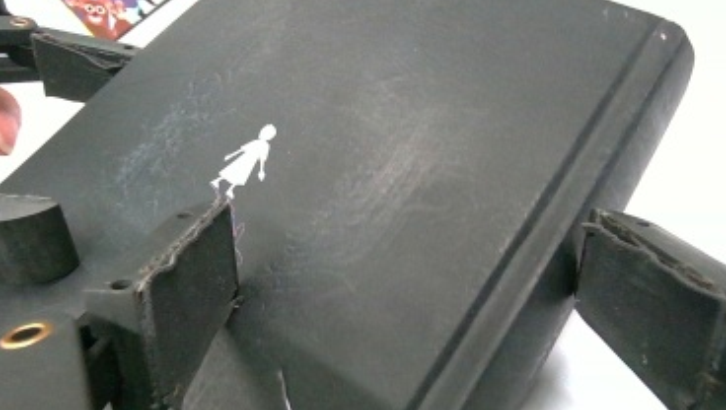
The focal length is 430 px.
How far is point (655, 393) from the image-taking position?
7.0cm

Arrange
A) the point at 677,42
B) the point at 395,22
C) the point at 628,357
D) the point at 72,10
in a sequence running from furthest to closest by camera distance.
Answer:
the point at 72,10 → the point at 395,22 → the point at 677,42 → the point at 628,357

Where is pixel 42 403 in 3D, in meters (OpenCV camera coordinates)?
(-0.036, 0.022, 0.048)

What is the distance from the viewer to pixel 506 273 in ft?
0.27

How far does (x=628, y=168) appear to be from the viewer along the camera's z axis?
0.10m

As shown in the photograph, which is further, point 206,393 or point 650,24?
point 650,24

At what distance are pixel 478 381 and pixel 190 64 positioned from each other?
11.8cm

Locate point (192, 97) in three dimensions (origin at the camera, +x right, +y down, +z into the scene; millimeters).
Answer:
(-48, -30, 122)

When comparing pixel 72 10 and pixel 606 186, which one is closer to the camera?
pixel 606 186

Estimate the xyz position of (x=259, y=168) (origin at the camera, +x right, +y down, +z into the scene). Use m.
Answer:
(-0.025, -0.009, 0.103)

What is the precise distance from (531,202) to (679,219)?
0.249 ft

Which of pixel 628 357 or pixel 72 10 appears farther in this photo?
pixel 72 10

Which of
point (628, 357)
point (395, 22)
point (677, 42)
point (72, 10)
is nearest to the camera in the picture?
point (628, 357)

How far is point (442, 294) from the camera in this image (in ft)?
0.27

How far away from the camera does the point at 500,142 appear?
0.315 ft

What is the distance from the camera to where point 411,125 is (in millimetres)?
102

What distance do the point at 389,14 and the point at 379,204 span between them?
0.213ft

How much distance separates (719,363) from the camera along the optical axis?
6.0cm

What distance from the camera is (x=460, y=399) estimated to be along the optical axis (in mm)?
75

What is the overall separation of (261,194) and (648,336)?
82 mm

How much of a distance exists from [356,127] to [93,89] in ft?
0.33

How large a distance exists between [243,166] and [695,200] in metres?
0.14

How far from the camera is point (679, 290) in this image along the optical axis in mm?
65
